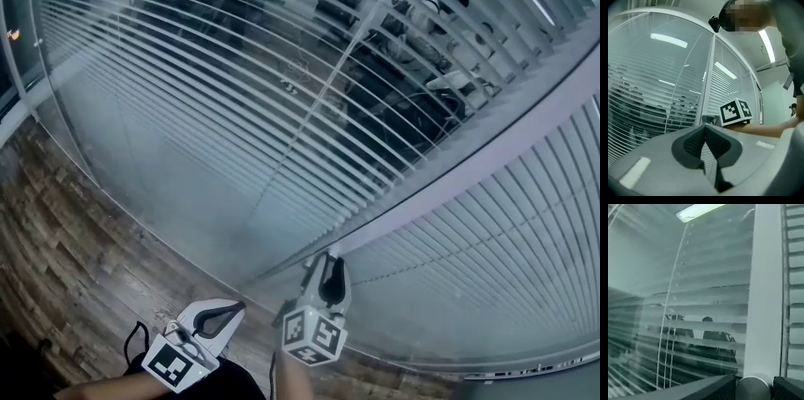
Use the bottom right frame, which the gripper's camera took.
**Of the round metal knob located at (x=754, y=394) and the post located at (x=764, y=245), which lies nearer to the camera?**
The round metal knob

**how much deeper in the frame is the surface at (x=764, y=215) than the surface at (x=765, y=329)
[mm]**
28mm

**The surface at (x=641, y=338) is how far from the camera? [mm]**
304mm

**Estimate the distance that separates the surface at (x=645, y=327) and the round metal knob located at (x=754, y=394). [mm]**
260mm

**The surface at (x=672, y=240) to the post located at (x=764, y=245), how far? [mm]**
249mm

**Report the depth value at the surface at (x=783, y=392). [mm]**
77mm

**dist the surface at (x=693, y=252) to the surface at (x=764, y=215)? [mm]**
149mm

